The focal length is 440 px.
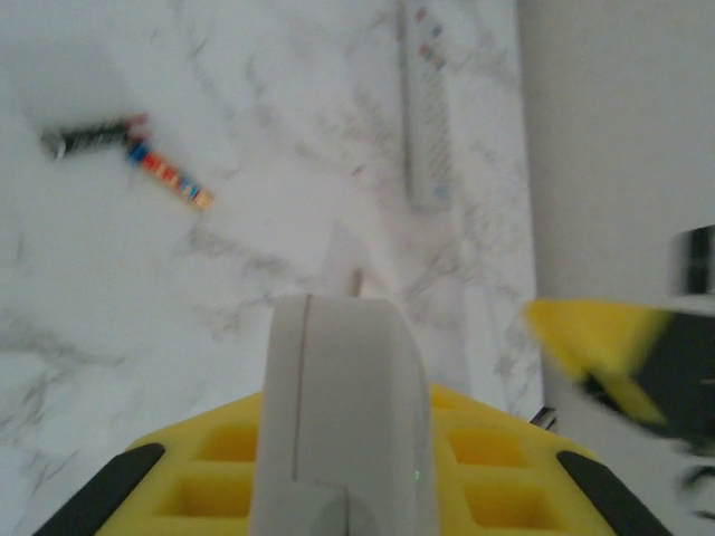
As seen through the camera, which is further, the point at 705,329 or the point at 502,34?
the point at 502,34

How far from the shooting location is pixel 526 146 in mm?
714

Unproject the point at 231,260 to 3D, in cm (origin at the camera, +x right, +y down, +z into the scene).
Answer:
(-6.6, -0.3, 23.4)

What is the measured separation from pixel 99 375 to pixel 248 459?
0.484 feet

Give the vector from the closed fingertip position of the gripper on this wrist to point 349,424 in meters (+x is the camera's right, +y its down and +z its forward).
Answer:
(-0.002, -0.012, -0.046)

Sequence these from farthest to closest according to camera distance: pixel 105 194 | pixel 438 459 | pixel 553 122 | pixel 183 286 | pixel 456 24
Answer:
pixel 553 122
pixel 456 24
pixel 183 286
pixel 105 194
pixel 438 459

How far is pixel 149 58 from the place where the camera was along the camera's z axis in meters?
0.203

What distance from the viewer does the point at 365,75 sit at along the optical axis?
0.338 metres

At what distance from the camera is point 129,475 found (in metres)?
0.057

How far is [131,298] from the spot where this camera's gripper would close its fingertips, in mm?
140

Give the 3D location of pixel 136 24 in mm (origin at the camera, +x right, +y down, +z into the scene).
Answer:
(-101, -111, 199)

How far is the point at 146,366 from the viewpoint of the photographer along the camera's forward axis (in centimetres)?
19.5

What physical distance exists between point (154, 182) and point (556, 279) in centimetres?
64.5

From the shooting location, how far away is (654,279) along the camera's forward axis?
2.022 feet

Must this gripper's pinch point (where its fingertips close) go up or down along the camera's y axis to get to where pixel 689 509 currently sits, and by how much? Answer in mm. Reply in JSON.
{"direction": "down", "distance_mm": 309}

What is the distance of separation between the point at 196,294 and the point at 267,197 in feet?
0.237

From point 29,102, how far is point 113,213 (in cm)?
5.0

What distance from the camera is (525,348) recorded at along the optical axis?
606 millimetres

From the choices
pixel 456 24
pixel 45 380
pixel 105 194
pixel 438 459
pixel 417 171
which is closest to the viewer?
pixel 438 459

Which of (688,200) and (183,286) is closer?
(183,286)

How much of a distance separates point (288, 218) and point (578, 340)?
172 mm

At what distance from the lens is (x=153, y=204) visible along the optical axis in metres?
0.201

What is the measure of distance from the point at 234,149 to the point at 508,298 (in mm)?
432

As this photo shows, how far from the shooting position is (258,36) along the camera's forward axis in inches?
10.07

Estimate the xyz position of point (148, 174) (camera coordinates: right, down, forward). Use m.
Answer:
(-0.096, -0.042, 0.200)

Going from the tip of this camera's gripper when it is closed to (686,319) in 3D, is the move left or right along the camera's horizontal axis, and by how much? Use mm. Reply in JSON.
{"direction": "right", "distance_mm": 143}

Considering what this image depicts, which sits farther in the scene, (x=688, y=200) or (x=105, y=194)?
(x=688, y=200)
